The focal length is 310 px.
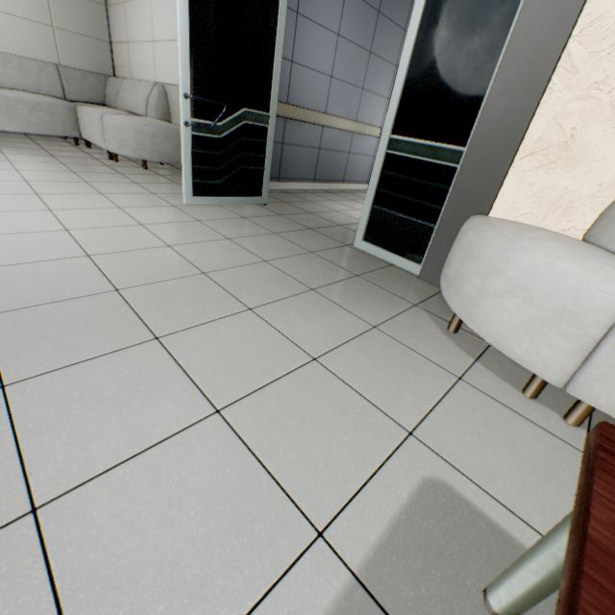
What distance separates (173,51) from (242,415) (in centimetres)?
530

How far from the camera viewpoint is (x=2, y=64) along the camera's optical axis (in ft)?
15.2

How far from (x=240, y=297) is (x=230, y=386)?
0.71m

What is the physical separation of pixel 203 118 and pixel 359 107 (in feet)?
11.4

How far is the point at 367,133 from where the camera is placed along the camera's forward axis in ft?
18.7

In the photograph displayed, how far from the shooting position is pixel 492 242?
1504mm

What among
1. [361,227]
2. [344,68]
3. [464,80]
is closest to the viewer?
[464,80]

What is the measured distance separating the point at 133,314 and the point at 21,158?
4.02 meters

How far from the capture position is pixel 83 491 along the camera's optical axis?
2.62ft

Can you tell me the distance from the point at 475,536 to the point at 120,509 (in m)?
0.96

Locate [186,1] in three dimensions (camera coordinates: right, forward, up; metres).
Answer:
(-0.96, 2.45, 2.44)

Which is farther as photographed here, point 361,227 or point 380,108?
point 380,108

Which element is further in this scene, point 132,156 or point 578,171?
point 132,156

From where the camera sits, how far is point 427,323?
6.22ft

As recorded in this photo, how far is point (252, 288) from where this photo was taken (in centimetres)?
190

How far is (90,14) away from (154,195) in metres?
4.59

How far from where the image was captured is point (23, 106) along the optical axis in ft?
14.8

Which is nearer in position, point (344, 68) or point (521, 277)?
point (521, 277)

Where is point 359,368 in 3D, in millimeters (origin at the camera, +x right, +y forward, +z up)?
(241, 1415, -281)

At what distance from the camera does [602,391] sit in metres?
1.18

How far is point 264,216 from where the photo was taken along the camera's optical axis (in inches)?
132

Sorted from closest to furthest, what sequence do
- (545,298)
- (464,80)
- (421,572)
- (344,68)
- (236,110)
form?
(421,572) → (545,298) → (464,80) → (236,110) → (344,68)

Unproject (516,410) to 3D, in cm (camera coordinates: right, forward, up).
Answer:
(92, 135, -45)
